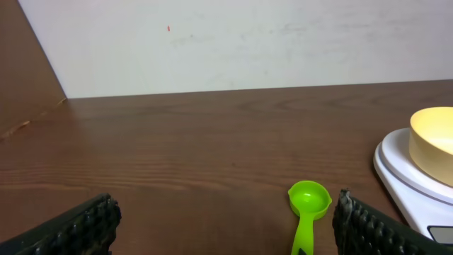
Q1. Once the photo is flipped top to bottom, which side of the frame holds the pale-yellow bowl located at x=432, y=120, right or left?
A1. right

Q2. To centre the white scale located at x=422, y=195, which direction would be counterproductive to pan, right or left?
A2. left

